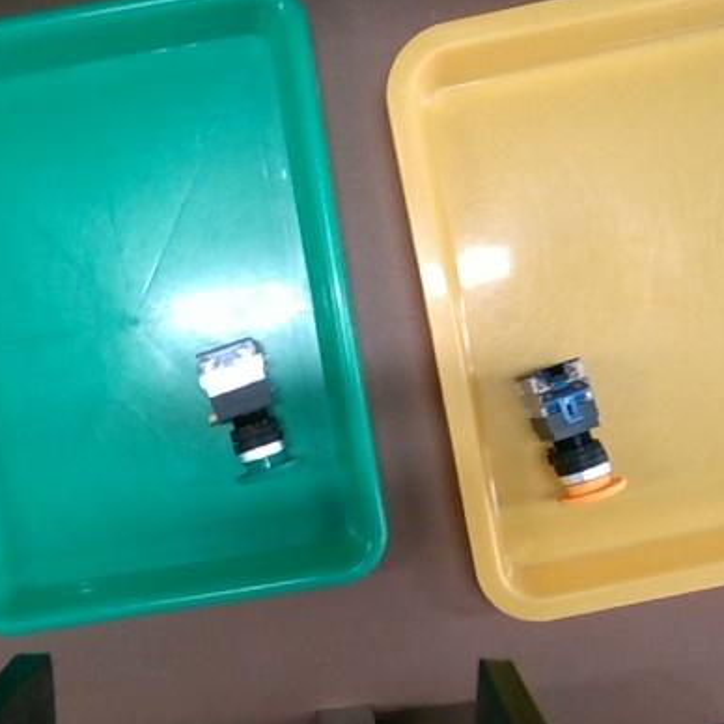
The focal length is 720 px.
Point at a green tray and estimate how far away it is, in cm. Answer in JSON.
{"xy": [97, 178], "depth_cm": 41.3}
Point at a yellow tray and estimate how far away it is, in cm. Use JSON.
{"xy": [654, 183], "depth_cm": 41.2}
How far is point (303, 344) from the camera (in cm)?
42.3
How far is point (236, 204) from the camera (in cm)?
41.4
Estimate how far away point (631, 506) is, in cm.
43.3
